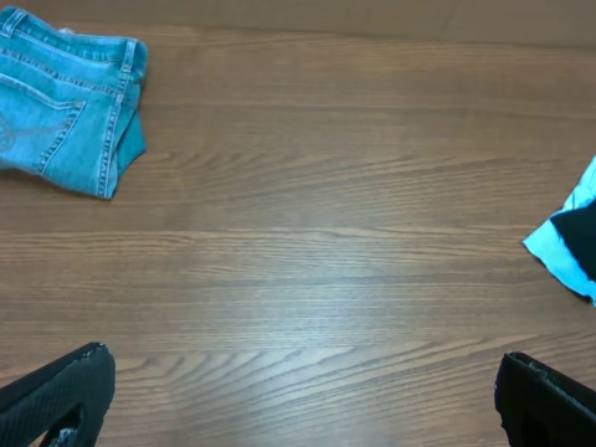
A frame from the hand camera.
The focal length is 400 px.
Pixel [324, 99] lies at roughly six hundred fifty-nine millimetres from the camera.
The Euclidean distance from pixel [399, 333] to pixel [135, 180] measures four hundred fourteen millimetres.
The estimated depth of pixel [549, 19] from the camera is seven hundred thirteen millimetres.
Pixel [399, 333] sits five hundred twenty-four millimetres from the camera.
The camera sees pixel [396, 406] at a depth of four hundred eighty-eight millimetres.
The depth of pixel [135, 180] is five hundred sixty-six millimetres.
